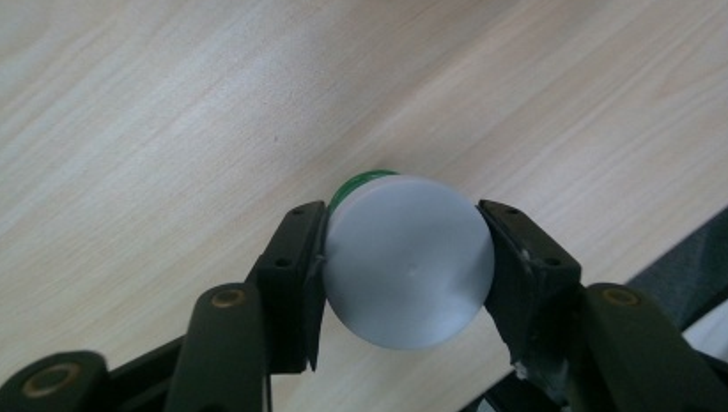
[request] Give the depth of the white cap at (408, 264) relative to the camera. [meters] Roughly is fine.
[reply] 0.08 meters
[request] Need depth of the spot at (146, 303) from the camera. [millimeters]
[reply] 164 millimeters
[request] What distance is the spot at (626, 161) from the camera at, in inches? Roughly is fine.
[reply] 7 inches
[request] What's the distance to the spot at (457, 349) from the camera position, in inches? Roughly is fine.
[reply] 8 inches
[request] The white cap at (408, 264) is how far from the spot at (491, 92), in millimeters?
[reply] 112 millimeters
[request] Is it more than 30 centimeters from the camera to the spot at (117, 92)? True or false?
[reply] false
